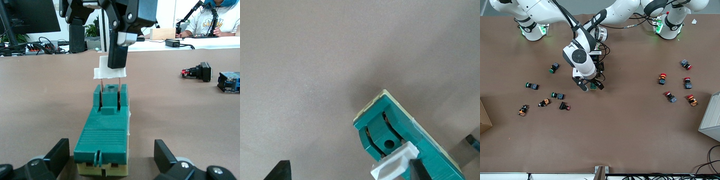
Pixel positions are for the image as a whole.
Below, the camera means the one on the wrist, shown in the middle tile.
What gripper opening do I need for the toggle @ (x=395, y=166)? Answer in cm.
1.8 cm
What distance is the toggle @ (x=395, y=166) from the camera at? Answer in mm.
158 mm
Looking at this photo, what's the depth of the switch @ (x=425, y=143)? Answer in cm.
18.6 cm
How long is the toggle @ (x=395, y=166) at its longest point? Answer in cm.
4.3 cm
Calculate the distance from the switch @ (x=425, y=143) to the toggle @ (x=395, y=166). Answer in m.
0.044 m
